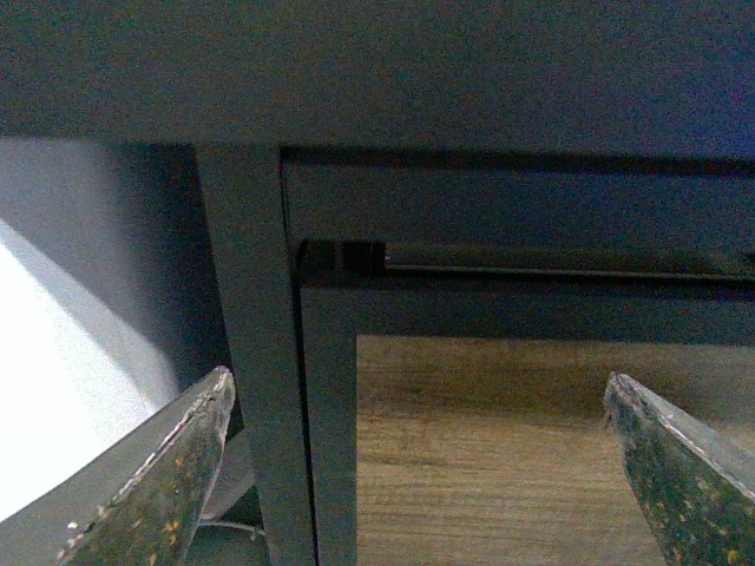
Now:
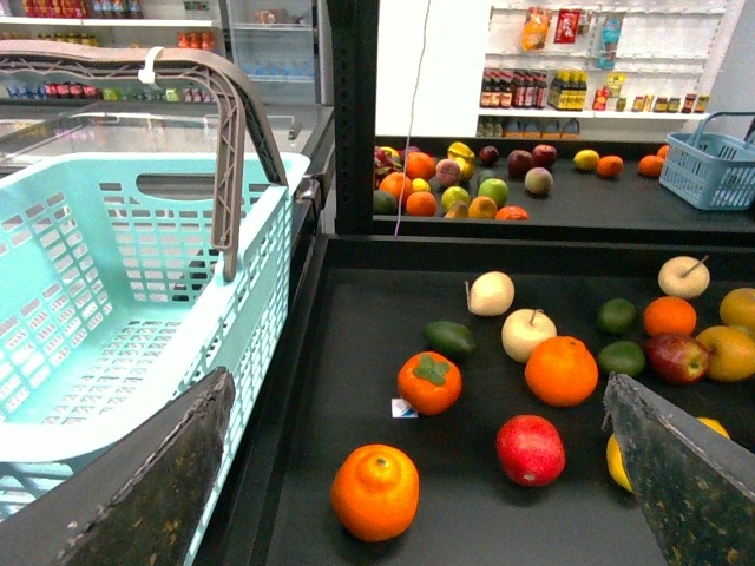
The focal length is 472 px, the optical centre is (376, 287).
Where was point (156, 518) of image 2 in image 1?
on the gripper
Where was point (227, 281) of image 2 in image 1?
moved
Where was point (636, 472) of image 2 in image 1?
on the gripper
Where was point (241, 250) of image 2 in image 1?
moved
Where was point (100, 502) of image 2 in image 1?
on the gripper
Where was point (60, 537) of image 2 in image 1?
on the gripper
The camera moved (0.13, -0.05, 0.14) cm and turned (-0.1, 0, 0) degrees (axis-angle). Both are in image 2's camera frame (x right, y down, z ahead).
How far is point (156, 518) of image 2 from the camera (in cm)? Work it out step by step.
Same point in image 1: it moves with the camera, so can't triangulate
Estimated depth ≈ 7.3 cm
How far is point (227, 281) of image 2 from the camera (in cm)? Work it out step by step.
Same point in image 1: it moved, so can't triangulate
Estimated depth ≈ 27.7 cm
